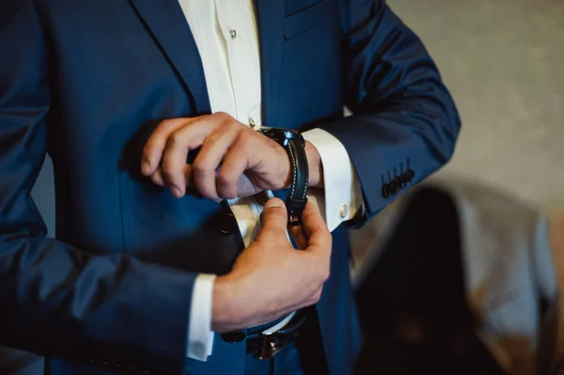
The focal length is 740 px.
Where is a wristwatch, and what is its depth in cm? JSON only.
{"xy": [297, 169], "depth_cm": 60.2}
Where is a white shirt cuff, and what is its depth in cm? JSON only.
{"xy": [335, 180], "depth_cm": 65.0}
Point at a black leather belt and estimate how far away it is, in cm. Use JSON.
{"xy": [267, 340], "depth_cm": 69.8}
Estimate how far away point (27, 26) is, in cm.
54.7
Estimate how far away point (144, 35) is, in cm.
58.5
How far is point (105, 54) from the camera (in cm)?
57.5
